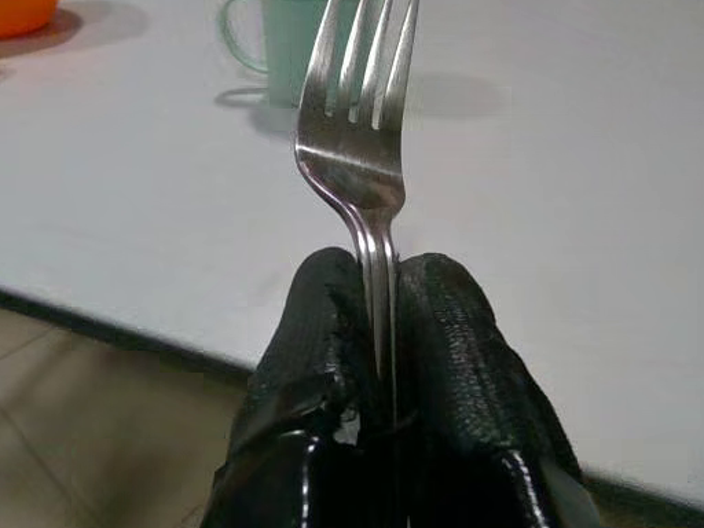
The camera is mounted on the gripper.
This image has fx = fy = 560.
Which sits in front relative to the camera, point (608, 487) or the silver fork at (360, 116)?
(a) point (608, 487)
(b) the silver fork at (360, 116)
(b)
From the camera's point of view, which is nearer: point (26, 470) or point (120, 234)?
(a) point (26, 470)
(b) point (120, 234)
(b)
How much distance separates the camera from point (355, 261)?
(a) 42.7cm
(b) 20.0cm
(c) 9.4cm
(c)
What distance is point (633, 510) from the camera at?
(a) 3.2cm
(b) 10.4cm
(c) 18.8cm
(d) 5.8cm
(c)
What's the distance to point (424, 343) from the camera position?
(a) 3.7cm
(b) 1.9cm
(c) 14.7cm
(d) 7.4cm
(d)
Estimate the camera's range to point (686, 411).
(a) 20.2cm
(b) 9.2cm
(a)
